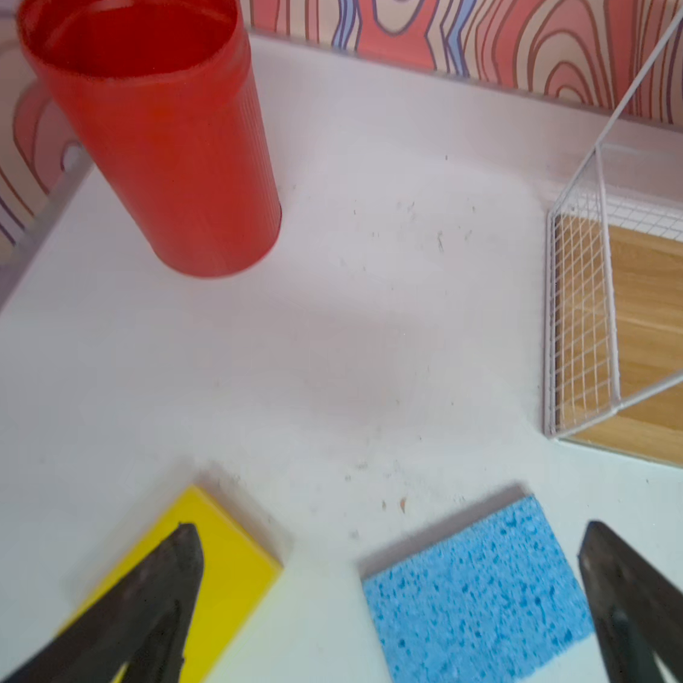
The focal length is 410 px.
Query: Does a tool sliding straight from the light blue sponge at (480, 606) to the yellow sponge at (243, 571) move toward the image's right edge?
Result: No.
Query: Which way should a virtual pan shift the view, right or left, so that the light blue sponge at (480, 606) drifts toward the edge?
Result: Left.
